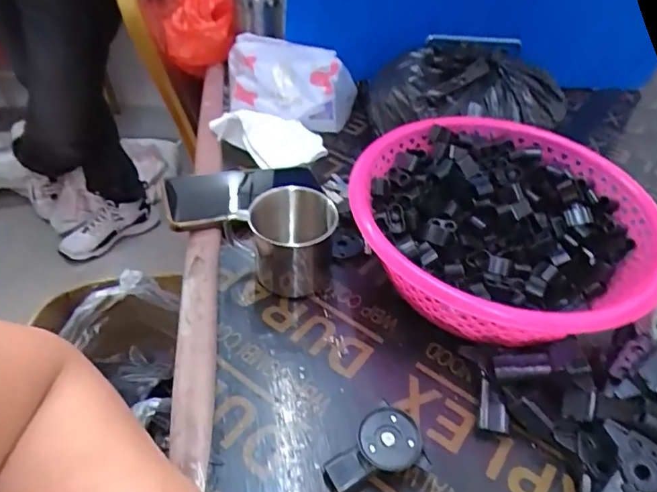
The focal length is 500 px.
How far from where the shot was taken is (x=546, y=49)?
0.89 meters

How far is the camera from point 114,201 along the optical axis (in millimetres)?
1387

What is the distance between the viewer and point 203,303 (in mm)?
421

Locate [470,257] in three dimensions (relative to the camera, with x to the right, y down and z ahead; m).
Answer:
(0.125, 0.010, 0.435)

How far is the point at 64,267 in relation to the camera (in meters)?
1.40

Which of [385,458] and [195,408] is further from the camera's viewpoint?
[195,408]

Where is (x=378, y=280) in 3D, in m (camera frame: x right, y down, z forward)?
(0.047, 0.032, 0.464)

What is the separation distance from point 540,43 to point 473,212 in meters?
0.60

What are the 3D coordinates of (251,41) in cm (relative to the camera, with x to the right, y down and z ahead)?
(-10.1, -26.8, 65.6)

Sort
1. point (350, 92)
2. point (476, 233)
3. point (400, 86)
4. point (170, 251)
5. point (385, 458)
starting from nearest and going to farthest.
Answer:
1. point (385, 458)
2. point (476, 233)
3. point (400, 86)
4. point (350, 92)
5. point (170, 251)

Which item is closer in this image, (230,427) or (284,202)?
(230,427)

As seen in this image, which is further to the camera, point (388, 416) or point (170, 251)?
point (170, 251)

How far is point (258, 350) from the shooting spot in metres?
0.41

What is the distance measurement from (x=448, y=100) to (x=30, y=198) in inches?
54.33

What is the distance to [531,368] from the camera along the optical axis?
358 millimetres

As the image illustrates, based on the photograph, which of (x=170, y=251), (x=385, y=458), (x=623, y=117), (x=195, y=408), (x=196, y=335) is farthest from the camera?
(x=170, y=251)

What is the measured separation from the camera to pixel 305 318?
1.429ft

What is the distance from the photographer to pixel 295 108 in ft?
2.03

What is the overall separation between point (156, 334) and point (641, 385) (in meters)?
0.65

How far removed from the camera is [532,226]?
1.489 feet

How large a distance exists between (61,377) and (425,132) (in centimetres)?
37.4

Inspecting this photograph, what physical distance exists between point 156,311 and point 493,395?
50.7 cm

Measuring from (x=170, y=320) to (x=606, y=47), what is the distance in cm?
94.9
